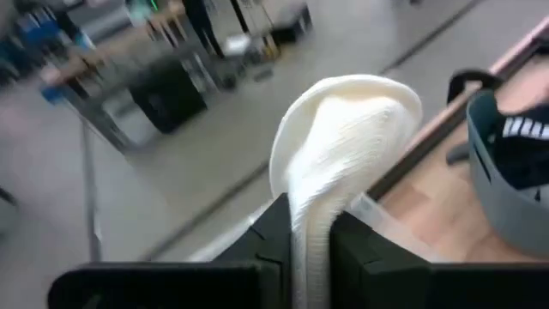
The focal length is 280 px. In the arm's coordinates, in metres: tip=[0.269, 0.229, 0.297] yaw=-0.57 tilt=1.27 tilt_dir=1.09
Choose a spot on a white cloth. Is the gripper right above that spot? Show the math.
White cloth: at (344, 147)
Where the gripper would land: (302, 205)
Gap right in the image: about 0.020 m
Gap up in the image: about -0.004 m
Image right, in the arm's axes = (cos(yaw), sin(yaw)) = (cos(-0.57), sin(-0.57)) = (0.842, -0.540)
Image up, in the arm's axes = (-sin(yaw), cos(yaw)) = (0.540, 0.842)
Move = gap right * image right + gap up * image up = 0.020 * (0.842, -0.540) + (-0.004) * (0.540, 0.842) = (0.015, -0.014) m
Target = tip + move = (0.269, 0.229) + (0.015, -0.014) = (0.284, 0.215) m
Length of the move = sqrt(0.015^2 + (-0.014)^2) = 0.021 m
Lined up (within 0.02 m)? 0.021 >= 0.02, so no
